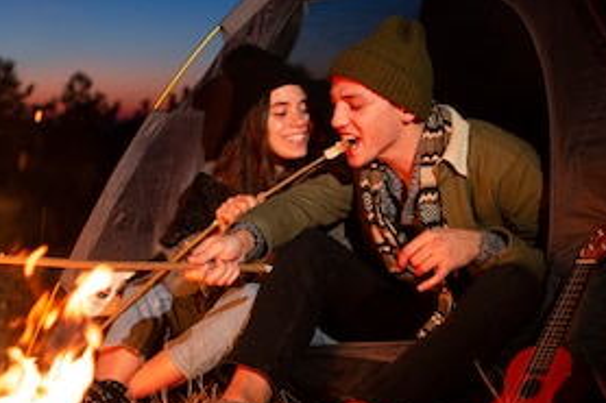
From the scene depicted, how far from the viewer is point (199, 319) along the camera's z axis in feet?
12.2

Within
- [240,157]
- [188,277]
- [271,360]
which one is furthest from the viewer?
[240,157]

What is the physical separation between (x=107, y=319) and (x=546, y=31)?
215 centimetres

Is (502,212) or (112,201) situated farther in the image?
(112,201)

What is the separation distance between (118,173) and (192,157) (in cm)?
43

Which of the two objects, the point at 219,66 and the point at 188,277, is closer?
the point at 188,277

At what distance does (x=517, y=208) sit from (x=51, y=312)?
7.63 ft

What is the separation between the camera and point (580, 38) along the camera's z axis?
3168 mm

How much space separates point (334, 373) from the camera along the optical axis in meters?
3.33

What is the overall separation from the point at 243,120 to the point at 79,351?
1.41 m

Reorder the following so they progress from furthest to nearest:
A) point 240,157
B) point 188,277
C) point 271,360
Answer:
point 240,157
point 188,277
point 271,360

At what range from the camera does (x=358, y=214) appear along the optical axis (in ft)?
11.4

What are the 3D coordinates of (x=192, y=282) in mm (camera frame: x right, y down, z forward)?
(-489, 358, 3660)

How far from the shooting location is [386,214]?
10.9 feet

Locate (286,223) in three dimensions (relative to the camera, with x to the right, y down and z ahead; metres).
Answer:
(-0.07, 0.09, 3.46)

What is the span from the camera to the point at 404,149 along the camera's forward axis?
3.30 m

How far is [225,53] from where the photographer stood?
15.0ft

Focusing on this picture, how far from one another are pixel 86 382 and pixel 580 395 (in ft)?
6.26

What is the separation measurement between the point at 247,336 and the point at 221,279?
13.7 inches

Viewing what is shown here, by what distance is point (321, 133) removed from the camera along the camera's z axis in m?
4.40

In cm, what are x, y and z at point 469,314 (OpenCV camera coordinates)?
(54, 37, 281)

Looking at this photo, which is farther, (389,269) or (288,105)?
(288,105)

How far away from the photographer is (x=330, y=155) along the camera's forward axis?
3.59 m
